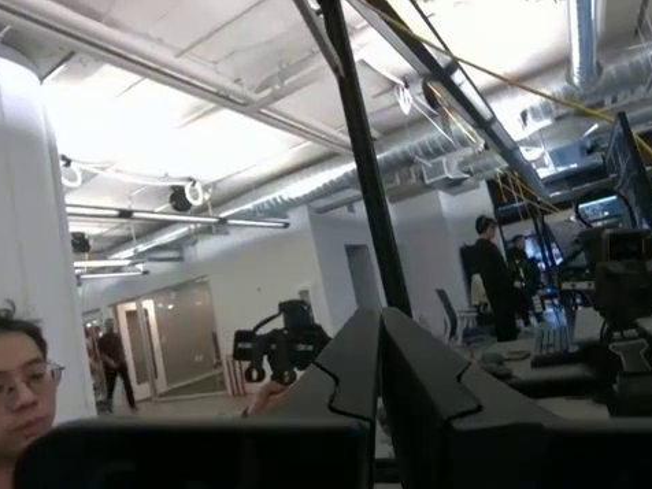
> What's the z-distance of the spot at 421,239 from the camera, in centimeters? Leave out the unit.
509.1
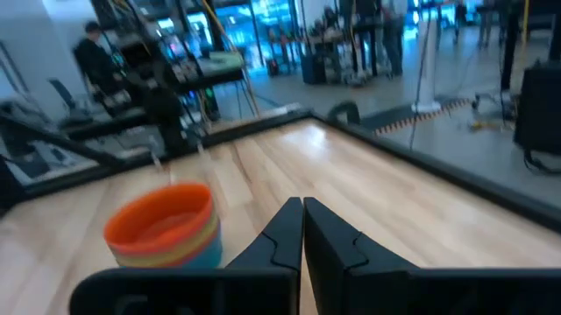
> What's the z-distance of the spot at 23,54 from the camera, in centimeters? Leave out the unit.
371.6
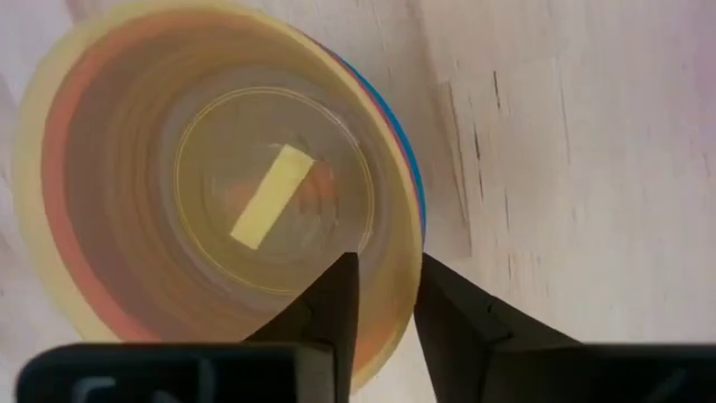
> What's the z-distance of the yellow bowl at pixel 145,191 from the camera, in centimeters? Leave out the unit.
13.2
